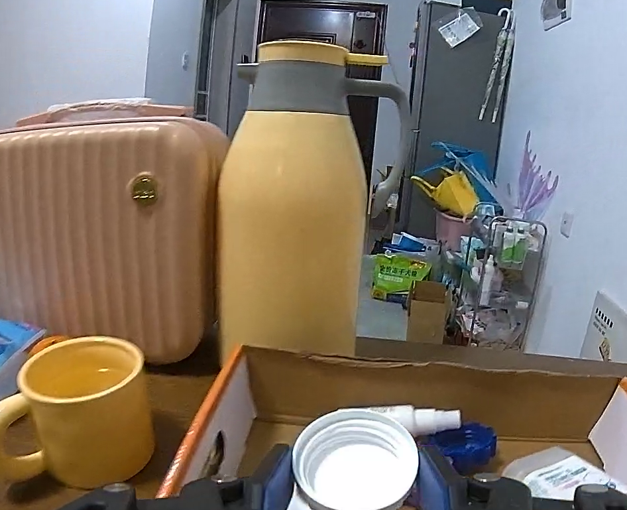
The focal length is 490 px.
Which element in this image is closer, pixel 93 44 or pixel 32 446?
pixel 32 446

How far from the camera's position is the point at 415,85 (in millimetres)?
2775

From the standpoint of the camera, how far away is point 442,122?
2790mm

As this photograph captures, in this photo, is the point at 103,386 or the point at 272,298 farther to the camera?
the point at 272,298

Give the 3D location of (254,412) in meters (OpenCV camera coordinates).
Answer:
(-0.050, 0.126, 0.387)

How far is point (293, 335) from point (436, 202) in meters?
2.377

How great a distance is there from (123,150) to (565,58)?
6.444 ft

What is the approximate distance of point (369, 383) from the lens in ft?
1.231

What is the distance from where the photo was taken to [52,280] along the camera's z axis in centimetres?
43.6

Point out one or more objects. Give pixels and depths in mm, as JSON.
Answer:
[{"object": "ribbed peach case", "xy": [81, 239], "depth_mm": 422}, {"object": "white ribbed cap", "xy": [356, 467], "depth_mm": 136}, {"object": "yellow mug", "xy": [85, 411], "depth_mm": 281}, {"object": "yellow jug", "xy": [293, 205], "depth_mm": 410}]

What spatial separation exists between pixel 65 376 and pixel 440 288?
2.073 m

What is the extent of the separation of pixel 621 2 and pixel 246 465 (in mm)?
1708

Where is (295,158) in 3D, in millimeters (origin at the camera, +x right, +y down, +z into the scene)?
(-15, -80, 407)

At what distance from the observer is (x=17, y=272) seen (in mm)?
436

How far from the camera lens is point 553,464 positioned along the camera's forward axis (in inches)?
10.95

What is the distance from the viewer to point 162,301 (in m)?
0.434

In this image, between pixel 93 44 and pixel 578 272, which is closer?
pixel 578 272

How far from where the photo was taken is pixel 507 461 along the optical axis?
347 mm
